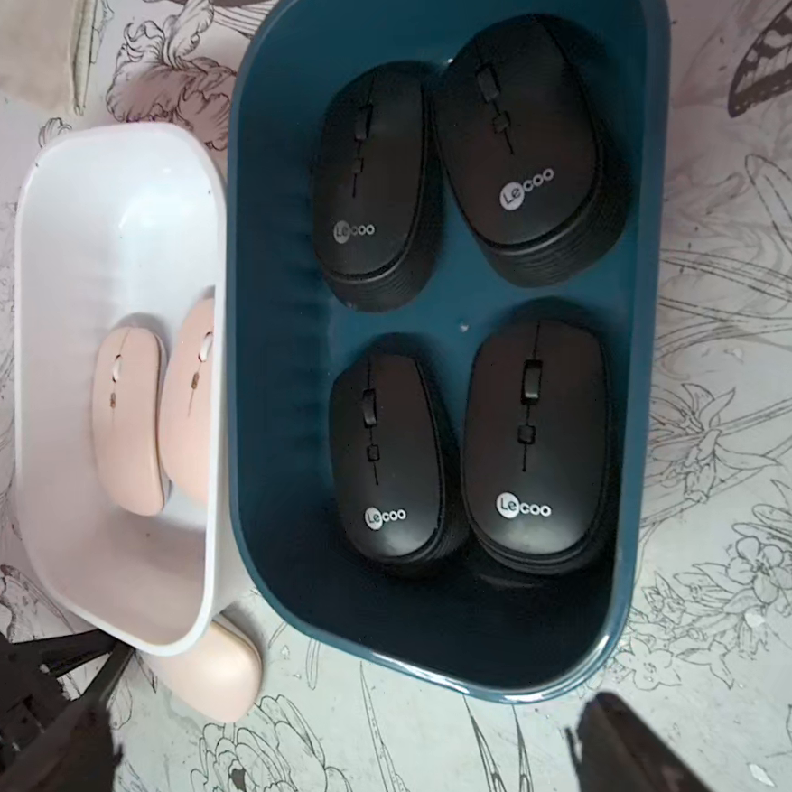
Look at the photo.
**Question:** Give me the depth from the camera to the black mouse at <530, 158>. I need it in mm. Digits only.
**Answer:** 224

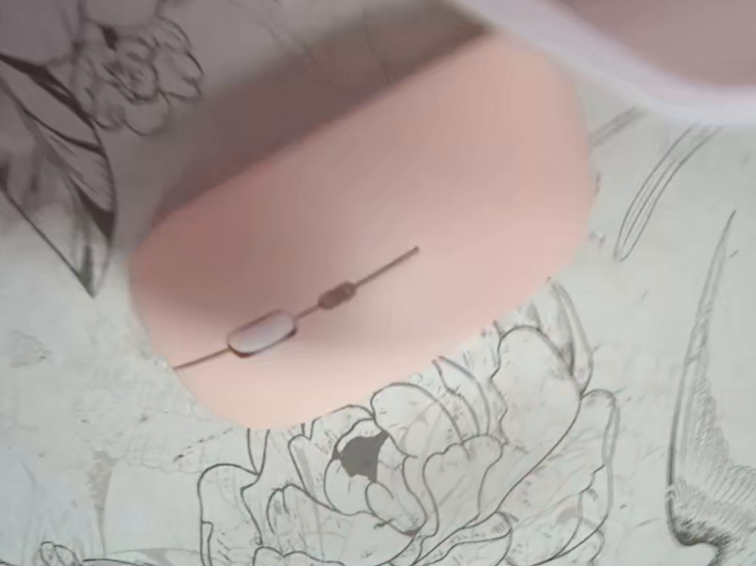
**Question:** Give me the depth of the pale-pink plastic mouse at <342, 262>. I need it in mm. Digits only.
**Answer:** 135

